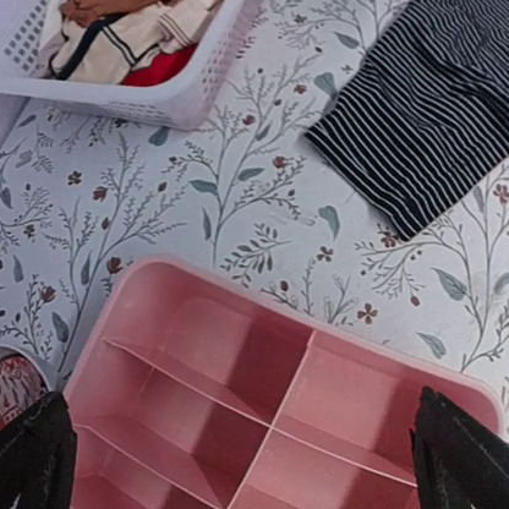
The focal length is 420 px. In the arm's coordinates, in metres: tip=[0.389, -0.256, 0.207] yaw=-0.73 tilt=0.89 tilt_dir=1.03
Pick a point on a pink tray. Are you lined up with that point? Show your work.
Pink tray: at (214, 398)
Going straight down, the gripper lands at: (310, 396)
Error right in the picture ≈ -0.049 m
Error up in the picture ≈ 0.001 m
Picture right, in the arm's axes = (cos(yaw), sin(yaw)) = (cos(-0.73), sin(-0.73)) = (0.745, -0.667)
Picture up, in the arm's axes = (-sin(yaw), cos(yaw)) = (0.667, 0.745)
Move = error right × picture right + error up × picture up = -0.049 × (0.745, -0.667) + 0.001 × (0.667, 0.745) = (-0.036, 0.033) m
Goal = tip + move = (0.389, -0.256) + (-0.036, 0.033) = (0.353, -0.223) m
Distance to move = √((-0.036)² + 0.033²) = 0.049 m
Lined up (within 0.02 m)? 0.049 ≥ 0.02, so no
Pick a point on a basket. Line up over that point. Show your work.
Basket: at (16, 53)
Going straight down, the gripper lands at: (310, 396)
Error right in the picture ≈ -0.272 m
Error up in the picture ≈ 0.315 m
Picture right, in the arm's axes = (cos(yaw), sin(yaw)) = (cos(-0.73), sin(-0.73)) = (0.745, -0.667)
Picture up, in the arm's axes = (-sin(yaw), cos(yaw)) = (0.667, 0.745)
Move = error right × picture right + error up × picture up = -0.272 × (0.745, -0.667) + 0.315 × (0.667, 0.745) = (0.007, 0.416) m
Goal = tip + move = (0.389, -0.256) + (0.007, 0.416) = (0.396, 0.160) m
Distance to move = √(0.007² + 0.416²) = 0.416 m
Already lined up (within 0.02 m)? 0.416 ≥ 0.02, so no
